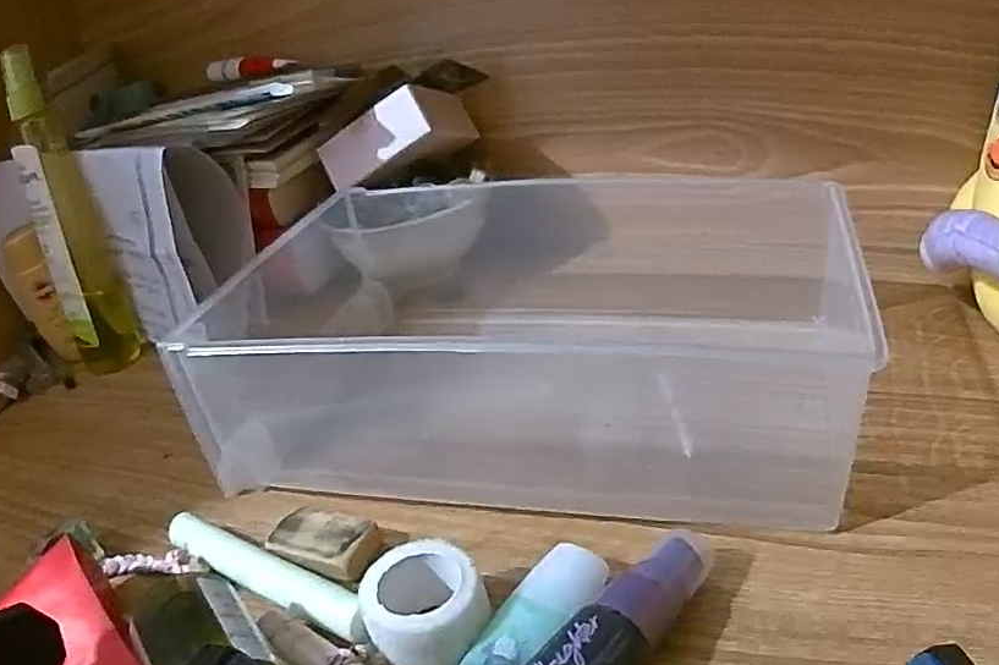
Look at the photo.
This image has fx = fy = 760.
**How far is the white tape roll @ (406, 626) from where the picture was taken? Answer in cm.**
The camera is separated from the white tape roll @ (406, 626) by 21.3 cm.

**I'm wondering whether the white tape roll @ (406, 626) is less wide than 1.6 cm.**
no

